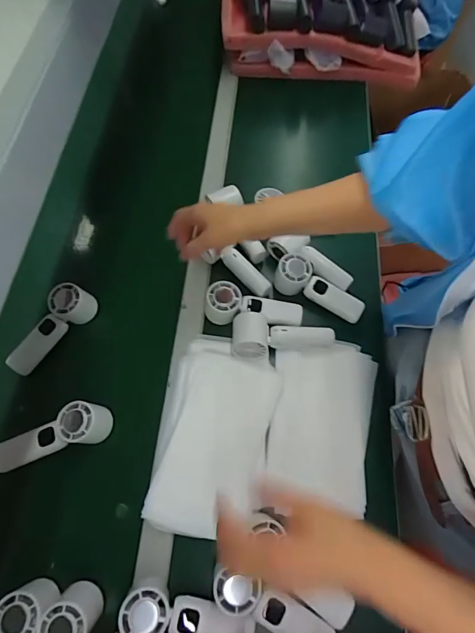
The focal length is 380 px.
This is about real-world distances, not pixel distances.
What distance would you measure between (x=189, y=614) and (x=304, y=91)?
39.20 inches

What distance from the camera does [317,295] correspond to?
626 mm

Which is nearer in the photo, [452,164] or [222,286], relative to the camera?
[452,164]

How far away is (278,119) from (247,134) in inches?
3.17

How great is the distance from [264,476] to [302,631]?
17.1cm

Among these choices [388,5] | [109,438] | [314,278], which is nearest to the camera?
[109,438]

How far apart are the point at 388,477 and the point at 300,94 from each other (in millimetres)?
840

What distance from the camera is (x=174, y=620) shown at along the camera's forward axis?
460 mm

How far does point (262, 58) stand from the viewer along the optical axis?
842mm

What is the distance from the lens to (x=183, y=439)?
558 millimetres

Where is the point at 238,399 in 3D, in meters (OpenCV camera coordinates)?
(0.003, 0.125, 0.582)

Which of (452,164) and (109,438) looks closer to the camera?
(452,164)

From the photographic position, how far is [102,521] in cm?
53.2

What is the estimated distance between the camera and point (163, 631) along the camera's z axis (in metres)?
0.44

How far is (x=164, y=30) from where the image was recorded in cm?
68.7

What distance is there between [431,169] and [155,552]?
54.1 cm

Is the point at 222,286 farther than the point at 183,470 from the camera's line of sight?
Yes

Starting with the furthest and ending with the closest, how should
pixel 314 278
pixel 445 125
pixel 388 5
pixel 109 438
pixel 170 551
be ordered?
pixel 388 5, pixel 314 278, pixel 109 438, pixel 170 551, pixel 445 125

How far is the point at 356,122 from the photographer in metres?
0.87

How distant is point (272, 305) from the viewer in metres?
0.62

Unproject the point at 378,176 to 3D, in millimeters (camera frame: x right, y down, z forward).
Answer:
(144, -143, 384)

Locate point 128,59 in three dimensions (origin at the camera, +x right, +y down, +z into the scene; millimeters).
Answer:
(-200, -475, 706)

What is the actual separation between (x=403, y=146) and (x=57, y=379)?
560mm
